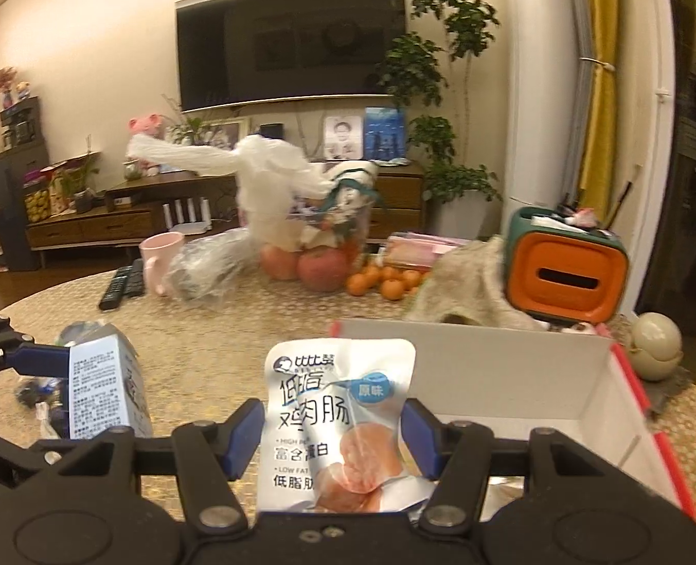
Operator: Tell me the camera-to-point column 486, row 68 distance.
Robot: 151.0 cm
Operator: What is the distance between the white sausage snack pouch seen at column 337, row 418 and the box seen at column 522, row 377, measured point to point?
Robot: 27.1 cm
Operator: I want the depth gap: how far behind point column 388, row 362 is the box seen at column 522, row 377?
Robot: 19.1 cm
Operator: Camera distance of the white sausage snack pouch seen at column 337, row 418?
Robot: 13.3 cm
